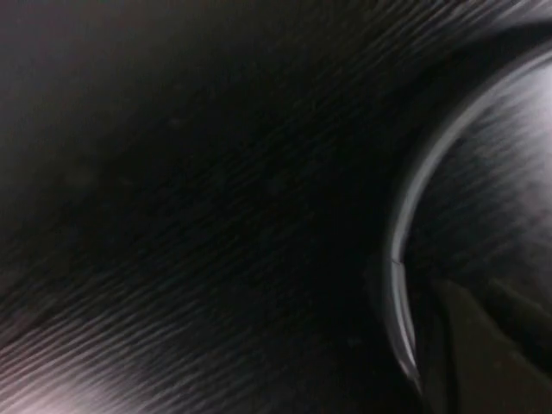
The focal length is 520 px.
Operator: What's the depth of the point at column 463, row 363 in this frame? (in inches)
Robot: 3.4
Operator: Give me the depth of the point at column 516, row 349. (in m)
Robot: 0.099
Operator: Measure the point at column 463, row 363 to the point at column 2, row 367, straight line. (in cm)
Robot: 24.5
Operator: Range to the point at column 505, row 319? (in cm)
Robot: 10.3
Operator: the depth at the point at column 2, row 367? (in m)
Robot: 0.260
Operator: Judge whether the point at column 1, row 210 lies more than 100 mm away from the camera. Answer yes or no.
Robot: Yes.
